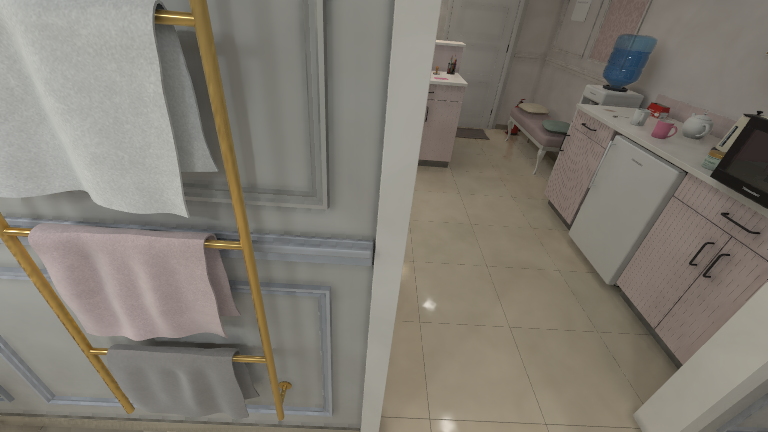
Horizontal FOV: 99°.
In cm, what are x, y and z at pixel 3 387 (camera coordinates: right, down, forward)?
(-130.6, 58.8, 112.1)

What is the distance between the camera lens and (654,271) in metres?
1.769

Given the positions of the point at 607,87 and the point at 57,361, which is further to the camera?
the point at 607,87

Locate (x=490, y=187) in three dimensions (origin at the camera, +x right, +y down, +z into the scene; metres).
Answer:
(1.047, -0.280, 3.211)

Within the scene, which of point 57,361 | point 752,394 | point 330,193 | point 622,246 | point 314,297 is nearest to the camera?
point 330,193

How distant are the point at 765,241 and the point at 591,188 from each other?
1073 mm

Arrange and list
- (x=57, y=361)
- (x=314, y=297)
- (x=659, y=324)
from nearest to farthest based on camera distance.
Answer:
(x=314, y=297) < (x=57, y=361) < (x=659, y=324)

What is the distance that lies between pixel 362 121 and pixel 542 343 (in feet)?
5.507

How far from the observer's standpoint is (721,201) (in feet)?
4.767

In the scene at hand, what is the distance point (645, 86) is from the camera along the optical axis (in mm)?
2632

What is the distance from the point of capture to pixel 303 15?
51.0 cm

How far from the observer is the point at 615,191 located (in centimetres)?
208.3

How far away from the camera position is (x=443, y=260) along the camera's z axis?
88.39 inches

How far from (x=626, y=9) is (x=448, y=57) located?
61.72 inches

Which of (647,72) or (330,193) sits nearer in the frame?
(330,193)

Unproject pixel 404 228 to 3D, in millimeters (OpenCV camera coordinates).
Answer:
(45, 28, 723)

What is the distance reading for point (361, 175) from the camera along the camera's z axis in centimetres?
66.4

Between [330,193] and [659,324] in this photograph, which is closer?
[330,193]

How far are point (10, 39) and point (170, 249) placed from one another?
1.259ft

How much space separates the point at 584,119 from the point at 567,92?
1550mm

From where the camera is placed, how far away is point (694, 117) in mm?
1955

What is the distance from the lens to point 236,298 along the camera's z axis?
868mm

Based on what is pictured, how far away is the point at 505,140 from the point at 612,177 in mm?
2390
